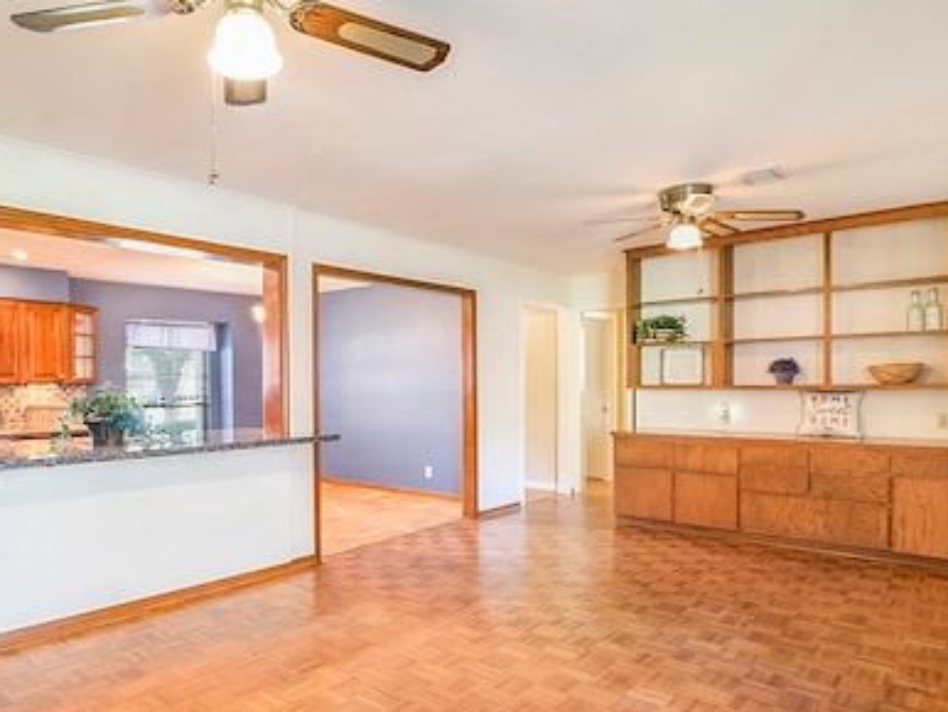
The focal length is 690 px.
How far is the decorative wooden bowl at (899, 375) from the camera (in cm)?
485.5
